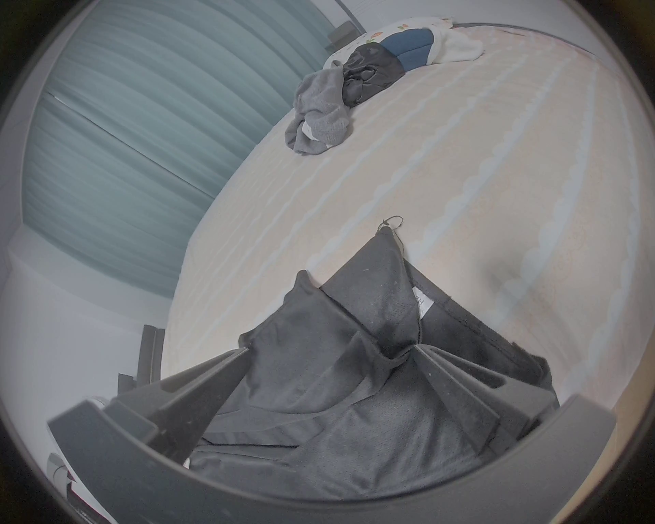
Depth reading at pixel x=253, y=415, in cm?
15.9 centimetres.

I'm trying to figure out if pixel x=206, y=185 or pixel x=304, y=253 is closer to the camera. Which?
Pixel x=304, y=253.

Give me the range from the camera to pixel x=428, y=329. Use cm.
10.9 centimetres.

